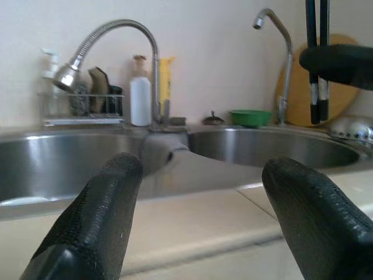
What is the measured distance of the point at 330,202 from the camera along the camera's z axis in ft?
0.213

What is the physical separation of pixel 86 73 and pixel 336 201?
0.673 m

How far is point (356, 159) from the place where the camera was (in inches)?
17.68

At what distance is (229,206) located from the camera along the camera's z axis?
0.226 m

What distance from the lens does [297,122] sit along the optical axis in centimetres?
76.4

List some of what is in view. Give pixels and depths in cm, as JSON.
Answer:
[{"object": "faucet", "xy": [125, 22], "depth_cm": 49.3}, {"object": "double steel sink", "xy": [174, 159], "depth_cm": 39.3}]

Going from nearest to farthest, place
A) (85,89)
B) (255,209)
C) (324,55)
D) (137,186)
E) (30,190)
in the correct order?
(137,186) < (324,55) < (255,209) < (30,190) < (85,89)

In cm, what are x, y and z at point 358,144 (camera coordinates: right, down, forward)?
(38.1, 1.0, 52.8)

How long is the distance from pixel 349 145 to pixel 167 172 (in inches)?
17.08

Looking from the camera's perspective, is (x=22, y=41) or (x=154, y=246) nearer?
(x=154, y=246)

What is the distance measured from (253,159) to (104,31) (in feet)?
1.664

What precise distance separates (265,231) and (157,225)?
87mm

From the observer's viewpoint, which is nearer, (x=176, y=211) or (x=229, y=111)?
(x=176, y=211)

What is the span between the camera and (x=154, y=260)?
158 millimetres

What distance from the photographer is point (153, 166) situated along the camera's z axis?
50.3 cm

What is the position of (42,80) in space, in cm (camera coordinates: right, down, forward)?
(-35.5, -14.5, 57.0)

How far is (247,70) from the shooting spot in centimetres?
81.2

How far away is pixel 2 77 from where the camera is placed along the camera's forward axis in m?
0.566
